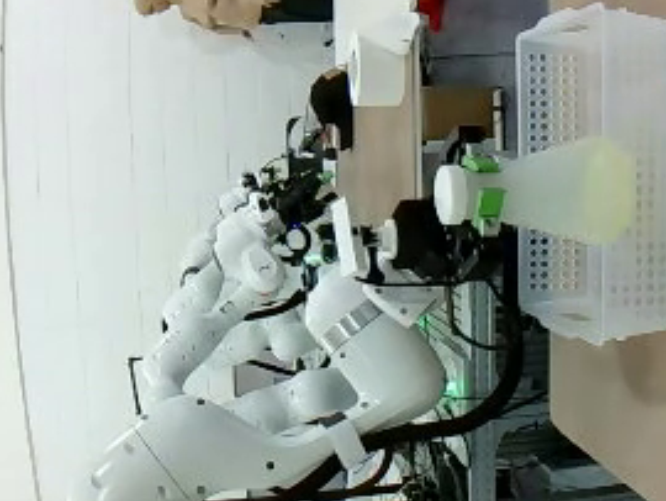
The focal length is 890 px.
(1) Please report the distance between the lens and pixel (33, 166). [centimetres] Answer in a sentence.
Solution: The distance from the camera to pixel (33, 166) is 429 cm.
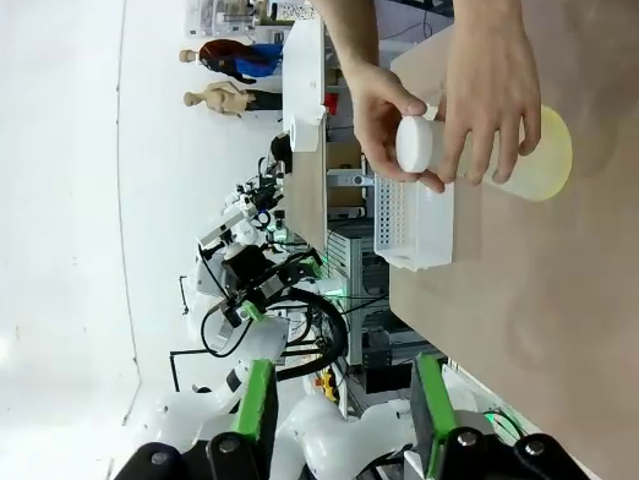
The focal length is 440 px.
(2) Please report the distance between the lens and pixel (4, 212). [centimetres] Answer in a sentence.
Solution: The distance from the camera to pixel (4, 212) is 373 cm.
